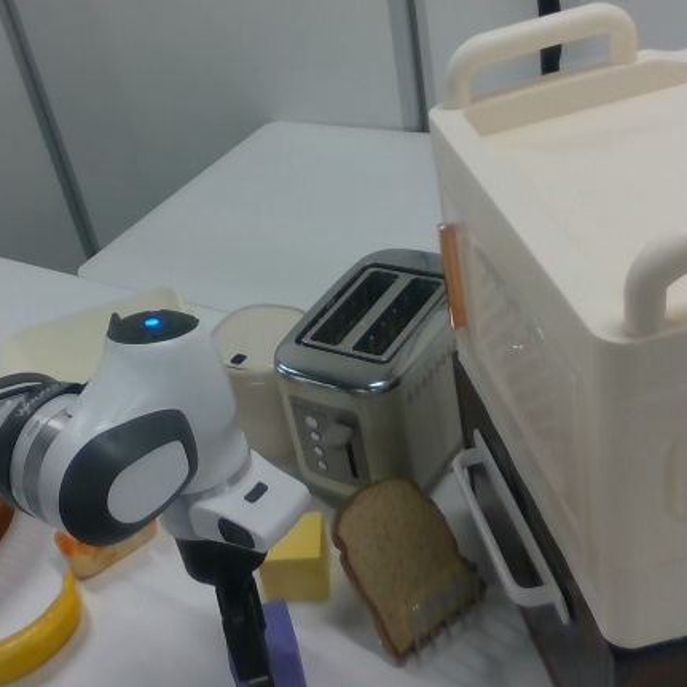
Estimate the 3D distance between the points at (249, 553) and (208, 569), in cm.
3.6
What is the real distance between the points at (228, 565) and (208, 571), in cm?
1.8
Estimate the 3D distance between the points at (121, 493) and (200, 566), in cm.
15.8
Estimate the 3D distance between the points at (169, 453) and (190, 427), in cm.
3.5
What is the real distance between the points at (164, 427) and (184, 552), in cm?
15.8
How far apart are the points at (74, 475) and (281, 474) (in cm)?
18.3
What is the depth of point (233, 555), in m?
0.777
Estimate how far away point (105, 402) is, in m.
0.675
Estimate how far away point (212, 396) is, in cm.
71.5
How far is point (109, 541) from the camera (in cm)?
67.6
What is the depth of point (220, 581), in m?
0.786
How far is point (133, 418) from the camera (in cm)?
67.5
